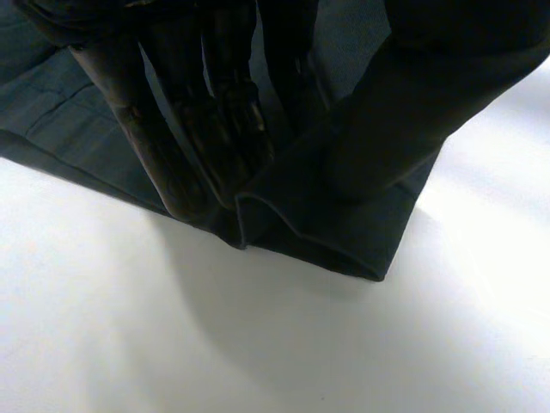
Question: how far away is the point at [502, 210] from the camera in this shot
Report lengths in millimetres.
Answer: ~290 millimetres

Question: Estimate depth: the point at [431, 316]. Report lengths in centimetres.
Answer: ~25.3 centimetres

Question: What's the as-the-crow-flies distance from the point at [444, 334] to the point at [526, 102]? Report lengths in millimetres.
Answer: ~261 millimetres

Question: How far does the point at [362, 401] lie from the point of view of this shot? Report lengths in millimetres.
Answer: ~230 millimetres

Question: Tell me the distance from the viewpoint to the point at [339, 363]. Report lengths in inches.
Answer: ~9.5 inches

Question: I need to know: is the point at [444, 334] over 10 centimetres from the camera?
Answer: yes

